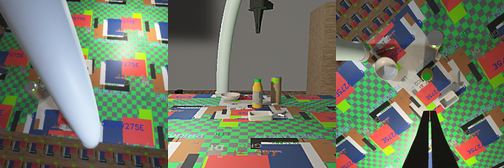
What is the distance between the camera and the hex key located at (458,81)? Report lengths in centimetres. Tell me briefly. About 42.7 cm.
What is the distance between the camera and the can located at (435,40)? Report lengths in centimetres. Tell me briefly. About 28.3 cm.
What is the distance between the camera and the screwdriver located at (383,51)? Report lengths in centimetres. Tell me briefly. About 42.0 cm.
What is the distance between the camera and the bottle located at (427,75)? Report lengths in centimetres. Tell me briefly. About 31.4 cm.
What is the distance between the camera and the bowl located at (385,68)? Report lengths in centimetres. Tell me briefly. About 45.6 cm.
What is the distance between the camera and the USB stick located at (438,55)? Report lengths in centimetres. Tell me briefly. About 40.9 cm.
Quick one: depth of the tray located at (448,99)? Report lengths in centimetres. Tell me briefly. 45.8 cm from the camera.
